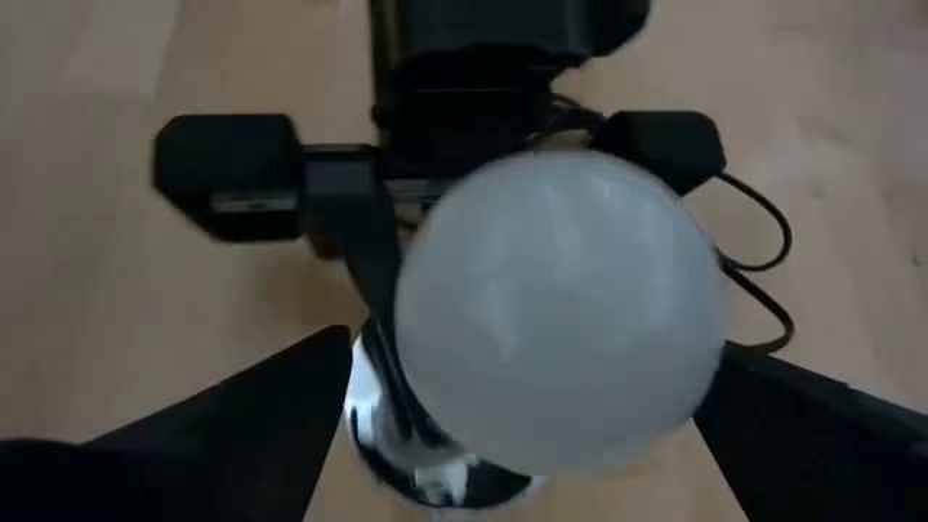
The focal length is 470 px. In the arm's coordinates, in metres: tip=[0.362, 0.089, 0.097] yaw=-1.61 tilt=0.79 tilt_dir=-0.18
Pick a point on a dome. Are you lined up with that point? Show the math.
Dome: at (558, 311)
Going straight down, the gripper lands at: (512, 343)
Gap right in the image ≈ 0.000 m
Gap up in the image ≈ -0.003 m
Image right, in the arm's axes = (cos(yaw), sin(yaw)) = (cos(-1.61), sin(-1.61)) = (-0.039, -0.999)
Image up, in the arm's axes = (-sin(yaw), cos(yaw)) = (0.999, -0.039)
Move = gap right × image right + gap up × image up = 0.000 × (-0.039, -0.999) + (-0.003) × (0.999, -0.039) = (-0.003, 0.000) m
New position = tip + move = (0.362, 0.089) + (-0.003, 0.000) = (0.359, 0.089) m
Length of the move = √((-0.003)² + 0.000²) = 0.003 m
Lined up (within 0.02 m)? 0.003 < 0.02, so yes
